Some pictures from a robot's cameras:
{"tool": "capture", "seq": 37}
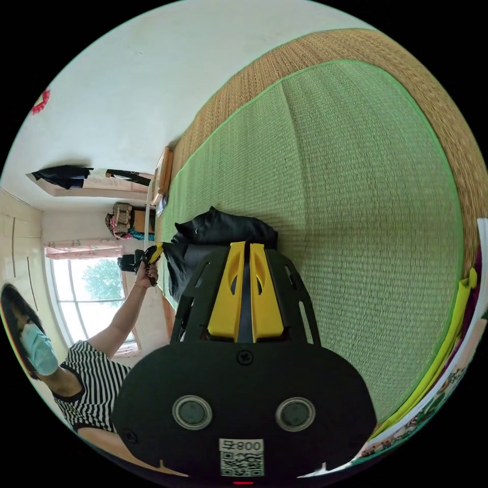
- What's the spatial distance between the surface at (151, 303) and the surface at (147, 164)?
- 13.6 feet.
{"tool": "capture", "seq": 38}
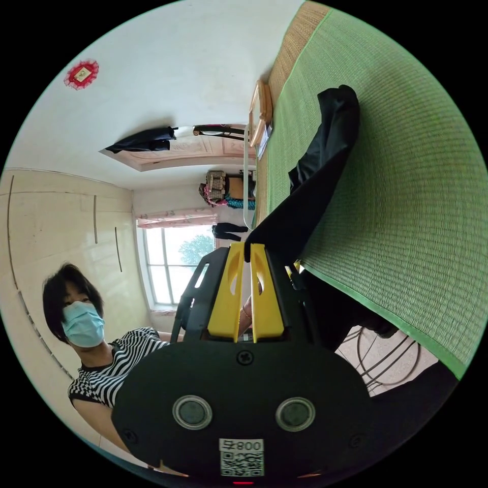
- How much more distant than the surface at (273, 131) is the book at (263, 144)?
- 0.7 feet.
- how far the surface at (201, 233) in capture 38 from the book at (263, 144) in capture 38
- 12.3 feet.
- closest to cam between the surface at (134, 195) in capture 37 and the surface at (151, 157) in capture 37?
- The surface at (151, 157) in capture 37.
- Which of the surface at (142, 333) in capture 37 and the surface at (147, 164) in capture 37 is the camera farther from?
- The surface at (142, 333) in capture 37.
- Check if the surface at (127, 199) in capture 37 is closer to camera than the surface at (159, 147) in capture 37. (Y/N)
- N.
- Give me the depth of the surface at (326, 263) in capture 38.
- 1.2 feet.
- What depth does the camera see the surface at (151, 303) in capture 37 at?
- 12.6 feet.
